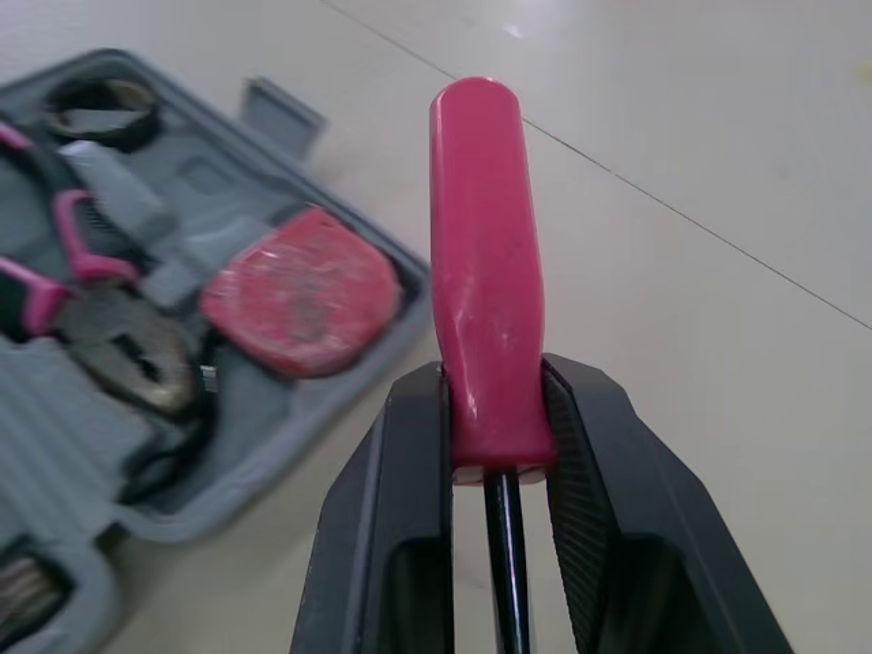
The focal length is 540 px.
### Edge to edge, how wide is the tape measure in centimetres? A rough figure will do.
Best guess: 5 centimeters.

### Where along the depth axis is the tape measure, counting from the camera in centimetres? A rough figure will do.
Around 17 centimeters.

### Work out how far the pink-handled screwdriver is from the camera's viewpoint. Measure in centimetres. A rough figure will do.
Around 10 centimeters.

